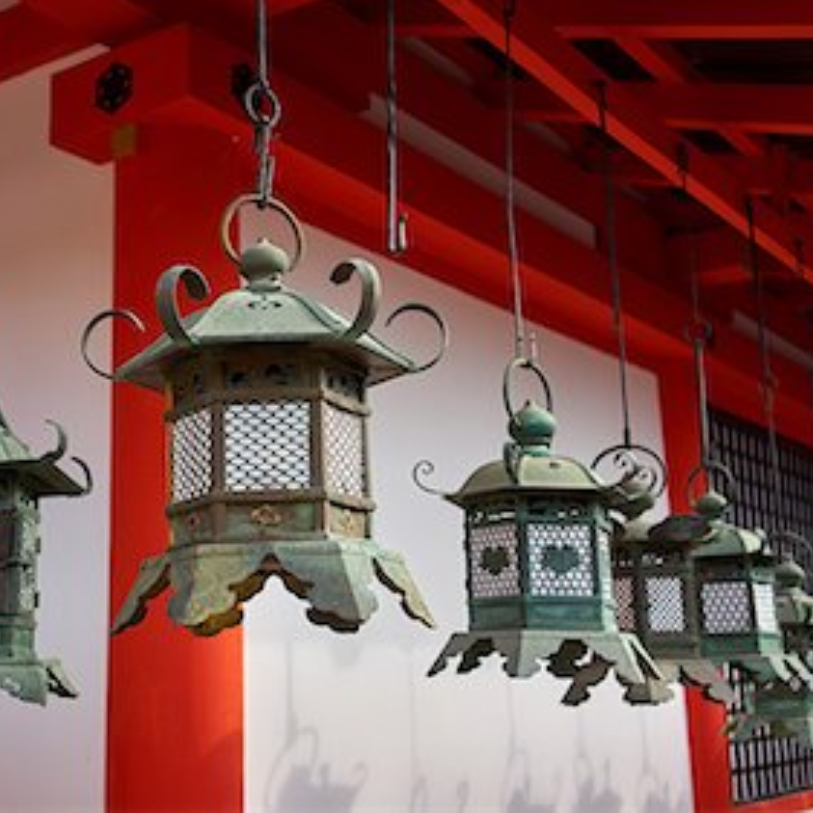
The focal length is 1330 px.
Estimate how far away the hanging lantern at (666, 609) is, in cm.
277.5
